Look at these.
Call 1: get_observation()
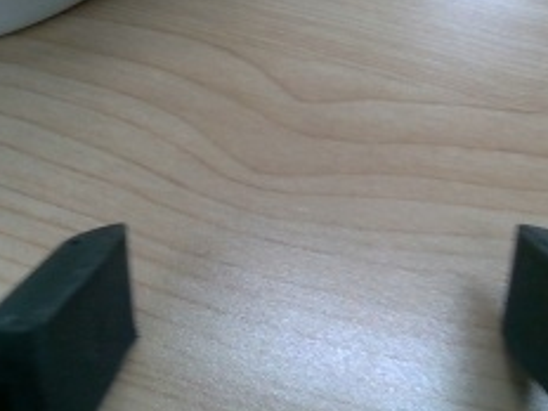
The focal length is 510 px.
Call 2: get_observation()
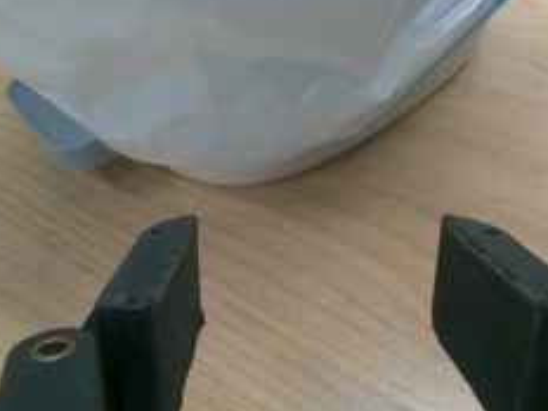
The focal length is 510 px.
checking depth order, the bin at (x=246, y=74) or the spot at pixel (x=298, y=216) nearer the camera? the bin at (x=246, y=74)
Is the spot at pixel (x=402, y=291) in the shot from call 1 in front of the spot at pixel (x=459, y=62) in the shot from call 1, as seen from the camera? yes
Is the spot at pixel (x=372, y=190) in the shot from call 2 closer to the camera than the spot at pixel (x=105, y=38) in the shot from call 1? no
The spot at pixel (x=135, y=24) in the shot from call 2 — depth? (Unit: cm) 10.9 centimetres
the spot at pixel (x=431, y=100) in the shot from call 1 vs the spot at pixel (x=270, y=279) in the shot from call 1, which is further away the spot at pixel (x=431, y=100) in the shot from call 1
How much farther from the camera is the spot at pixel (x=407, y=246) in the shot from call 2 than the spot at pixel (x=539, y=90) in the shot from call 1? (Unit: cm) 3.3 centimetres
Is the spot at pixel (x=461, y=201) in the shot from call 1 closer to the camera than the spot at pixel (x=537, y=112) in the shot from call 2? yes
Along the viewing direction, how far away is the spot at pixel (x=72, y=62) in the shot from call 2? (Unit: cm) 12.7 centimetres
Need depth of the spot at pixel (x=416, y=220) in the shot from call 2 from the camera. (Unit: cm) 17.6 centimetres
